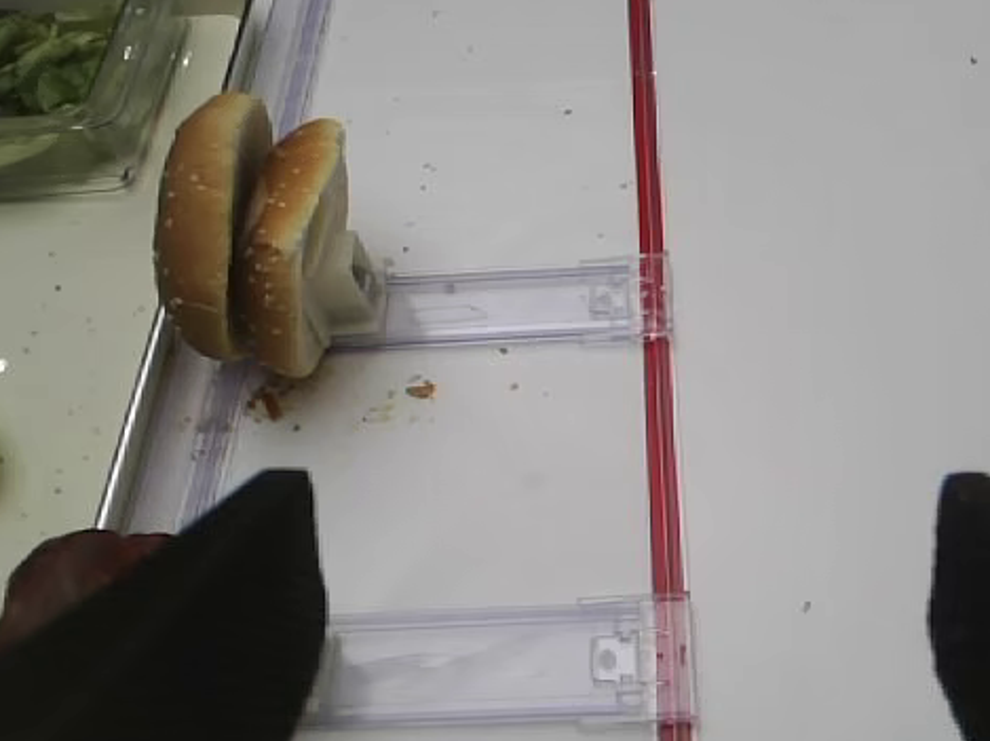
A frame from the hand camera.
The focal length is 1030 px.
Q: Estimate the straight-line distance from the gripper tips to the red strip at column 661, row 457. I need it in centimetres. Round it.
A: 25 centimeters
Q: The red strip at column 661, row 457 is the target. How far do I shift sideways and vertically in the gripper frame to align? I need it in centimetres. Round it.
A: right by 1 centimeter; down by 12 centimeters
